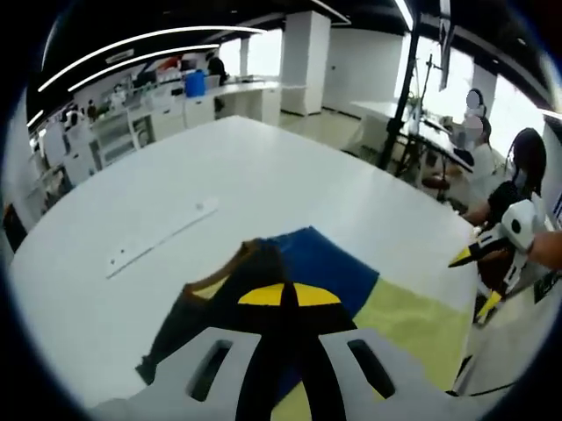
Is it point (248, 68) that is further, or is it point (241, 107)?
point (248, 68)

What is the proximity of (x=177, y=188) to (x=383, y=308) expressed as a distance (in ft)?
1.63

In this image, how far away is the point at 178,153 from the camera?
1.827 ft

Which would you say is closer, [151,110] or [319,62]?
[151,110]

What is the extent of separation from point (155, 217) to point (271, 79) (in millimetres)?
5327

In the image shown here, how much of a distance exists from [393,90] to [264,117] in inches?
117.22

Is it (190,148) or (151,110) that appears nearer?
(190,148)

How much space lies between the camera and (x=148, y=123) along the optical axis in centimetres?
153.0

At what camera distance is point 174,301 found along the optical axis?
0.689 feet

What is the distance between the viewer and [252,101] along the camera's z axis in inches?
100.47

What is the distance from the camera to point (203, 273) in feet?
0.83

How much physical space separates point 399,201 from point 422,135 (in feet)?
0.86

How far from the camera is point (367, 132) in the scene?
5.932 feet

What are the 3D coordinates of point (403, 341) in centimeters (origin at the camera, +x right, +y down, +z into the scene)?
(16.5, 19.3, 17.5)

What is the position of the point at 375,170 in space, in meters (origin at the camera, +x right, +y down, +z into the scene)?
(0.270, -0.113, 0.528)

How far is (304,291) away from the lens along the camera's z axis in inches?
3.92

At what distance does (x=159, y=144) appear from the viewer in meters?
0.63
